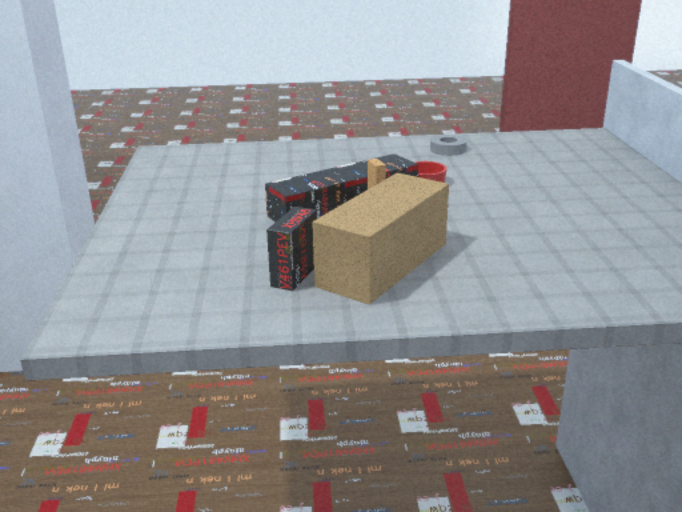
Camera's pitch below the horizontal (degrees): 27°
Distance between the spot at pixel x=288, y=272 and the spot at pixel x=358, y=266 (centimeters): 9.0 cm
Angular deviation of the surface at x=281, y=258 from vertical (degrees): 0°
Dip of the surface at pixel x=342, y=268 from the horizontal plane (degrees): 90°
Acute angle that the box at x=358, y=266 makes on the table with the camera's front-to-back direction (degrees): 35°
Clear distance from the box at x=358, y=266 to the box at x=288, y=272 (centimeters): 2.0 cm
